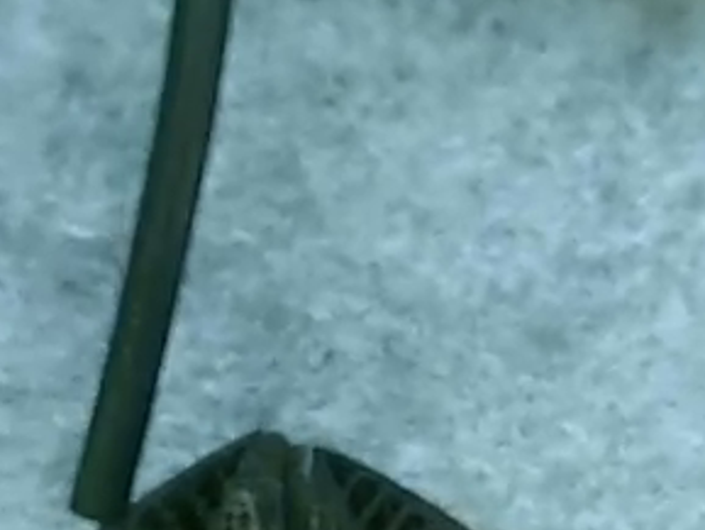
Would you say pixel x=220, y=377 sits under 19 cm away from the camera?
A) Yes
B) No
A
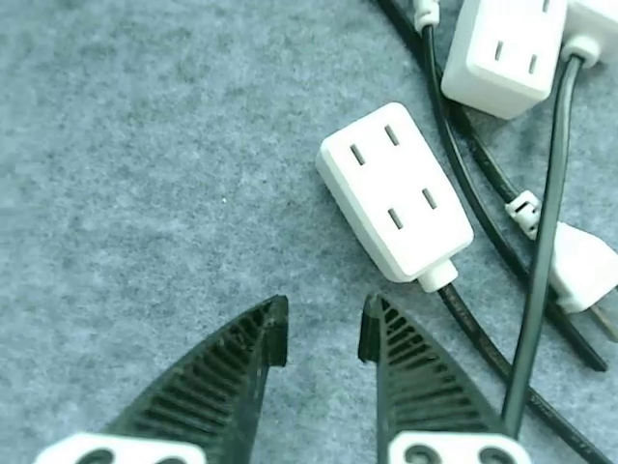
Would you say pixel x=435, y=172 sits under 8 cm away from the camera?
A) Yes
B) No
B
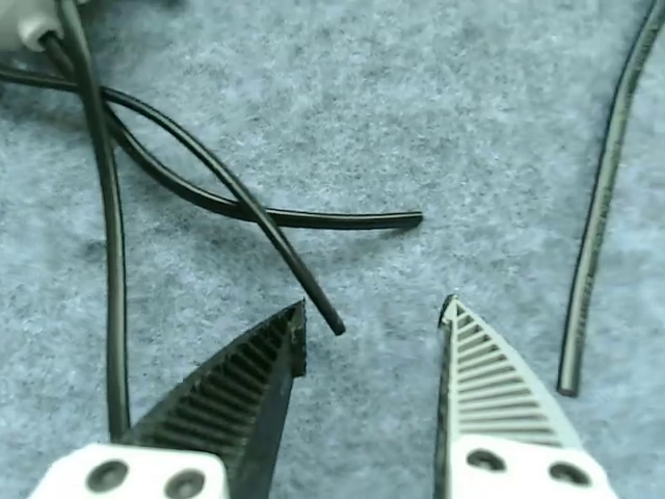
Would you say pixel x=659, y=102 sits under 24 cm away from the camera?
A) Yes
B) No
A
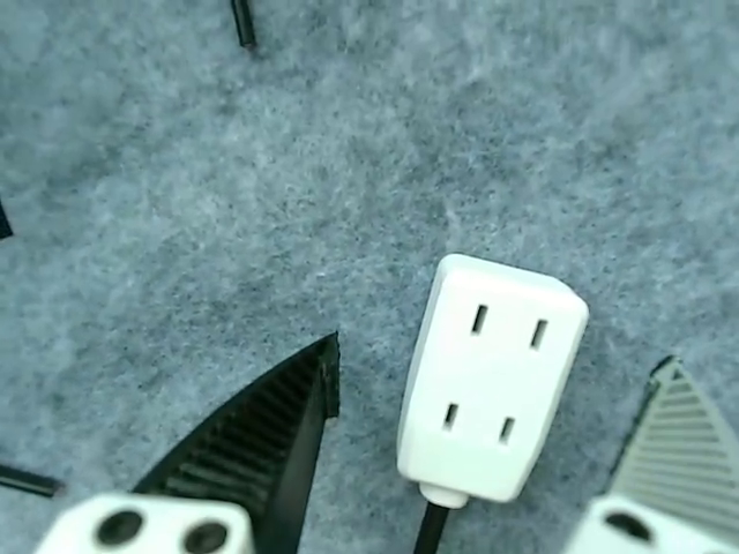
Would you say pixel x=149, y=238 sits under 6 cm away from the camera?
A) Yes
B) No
B
